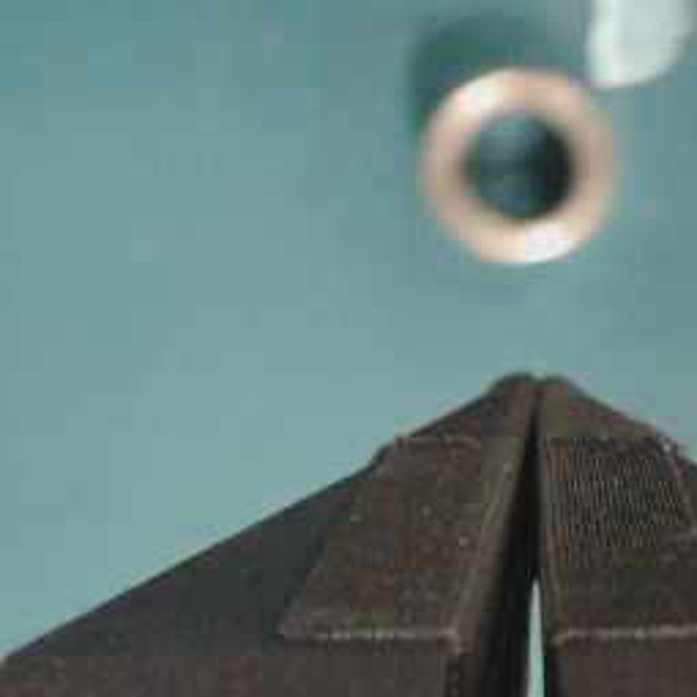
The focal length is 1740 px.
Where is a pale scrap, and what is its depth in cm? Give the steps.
Location: (638, 15)
Edge pixels: (591, 16), (695, 16)
Apparent size = 695 - 591 = 104 px
True size ~ 1.3 cm
Depth = focal length * true size / apparent size = 1740 * 1.3 / 104 = 21.8 cm
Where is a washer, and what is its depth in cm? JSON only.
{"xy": [523, 168], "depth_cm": 22.5}
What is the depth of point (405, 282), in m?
0.226
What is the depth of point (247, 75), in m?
0.219
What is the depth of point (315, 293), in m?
0.225
